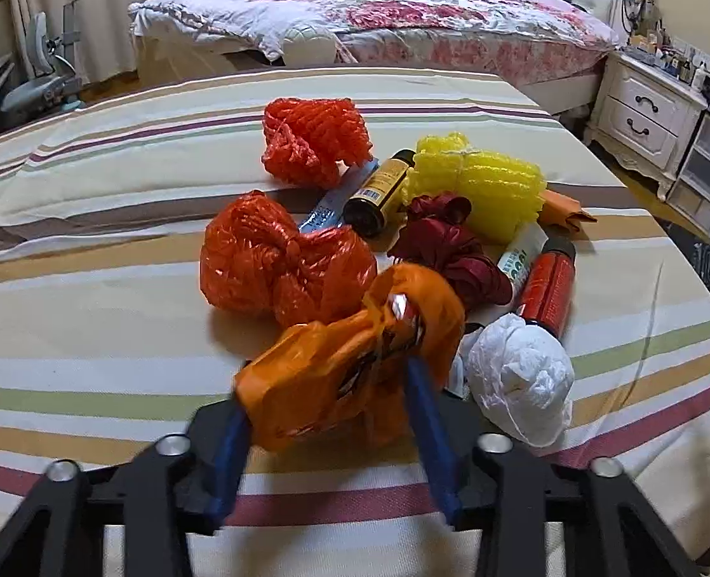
[request] Next: the point at [20, 241] or the point at [519, 374], which is closer to the camera?
[reply] the point at [519, 374]
[request] Can you tell how far the point at [638, 224] is from the camera?
[reply] 23.2cm
[request] The point at [304, 464] is how far from the point at [321, 565]?
[reply] 3.8cm
[request] Is the point at [561, 260] at less than 41cm from the camera?
[reply] yes
[request] How far is the point at [20, 241] to the point at [561, 260]?
[reply] 33.8cm
[request] Camera distance of the point at [304, 464]?
[reply] 12.9cm
